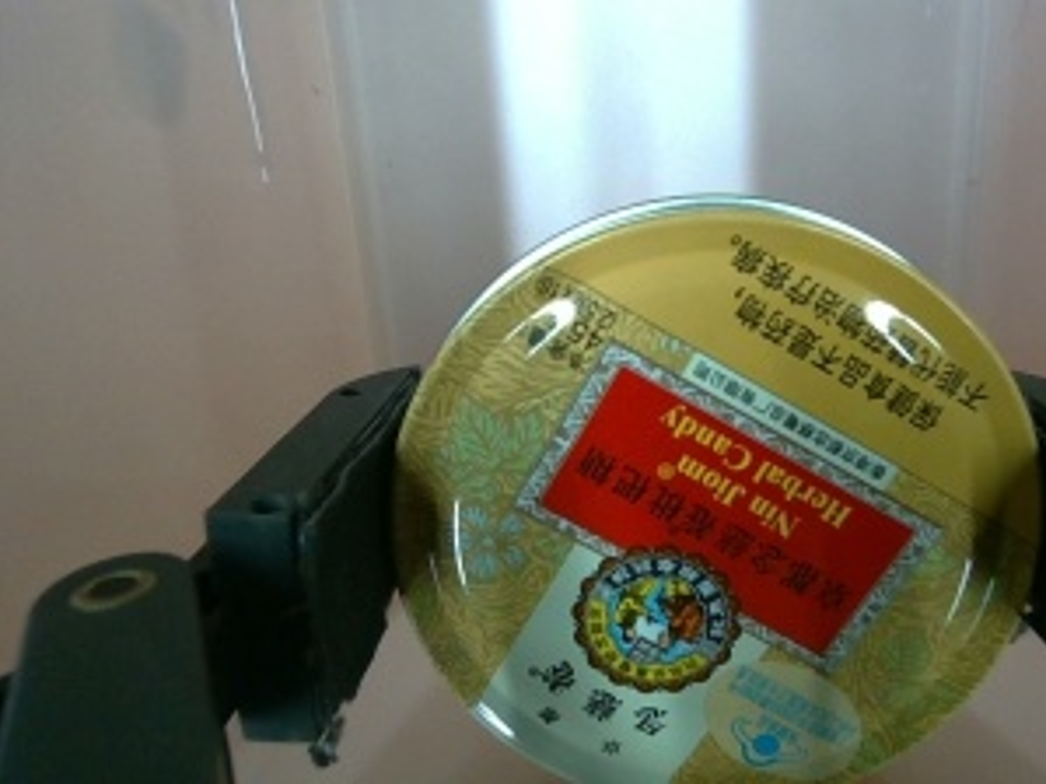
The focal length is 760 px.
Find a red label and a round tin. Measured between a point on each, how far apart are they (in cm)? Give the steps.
Red label: at (669, 477), depth: about 6.9 cm
Round tin: at (715, 530), depth: about 7.0 cm
Offset in the image plane: about 0.7 cm
Depth offset = 7.0 - 6.9 = 0.1 cm
Straight-line distance = sqrt(offset in the image plane^2 + depth offset^2) = sqrt(0.7^2 + 0.1^2) = 0.7 cm
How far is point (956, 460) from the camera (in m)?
0.068
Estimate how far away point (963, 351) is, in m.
0.066
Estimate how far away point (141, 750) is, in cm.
4.3
